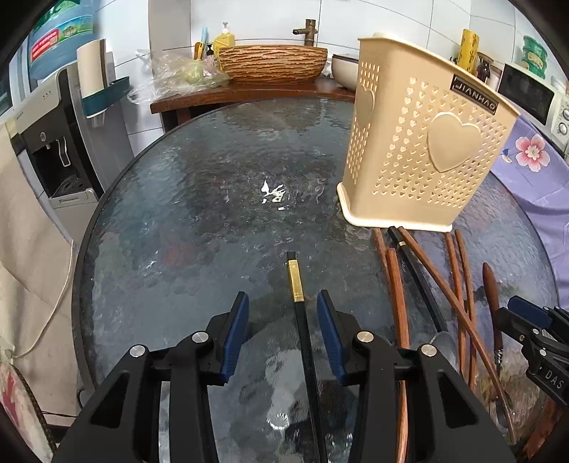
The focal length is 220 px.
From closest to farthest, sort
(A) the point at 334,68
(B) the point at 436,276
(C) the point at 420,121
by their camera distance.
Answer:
(C) the point at 420,121
(B) the point at 436,276
(A) the point at 334,68

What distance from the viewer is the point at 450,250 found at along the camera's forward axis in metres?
0.17

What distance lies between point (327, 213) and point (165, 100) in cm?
65.6

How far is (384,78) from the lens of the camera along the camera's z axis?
92 millimetres

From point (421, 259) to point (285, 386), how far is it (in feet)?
0.48

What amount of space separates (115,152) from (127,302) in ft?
2.42

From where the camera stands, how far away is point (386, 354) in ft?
0.21

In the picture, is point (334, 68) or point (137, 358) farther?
point (334, 68)

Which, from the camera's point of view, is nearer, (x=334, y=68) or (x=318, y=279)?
(x=318, y=279)

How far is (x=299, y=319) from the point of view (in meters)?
0.13

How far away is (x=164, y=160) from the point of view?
0.850 feet

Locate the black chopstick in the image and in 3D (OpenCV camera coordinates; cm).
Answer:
[302, 331], at (1.2, 5.8, 12.9)

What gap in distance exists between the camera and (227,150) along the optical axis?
0.27 metres

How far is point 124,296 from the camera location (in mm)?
135

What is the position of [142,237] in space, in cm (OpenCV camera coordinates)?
(-13.2, -0.2, 17.2)

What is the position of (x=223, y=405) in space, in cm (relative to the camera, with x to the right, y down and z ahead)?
(-3.5, 9.7, 9.7)

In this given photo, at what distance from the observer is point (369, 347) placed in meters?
0.07

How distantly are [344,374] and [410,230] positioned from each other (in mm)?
173
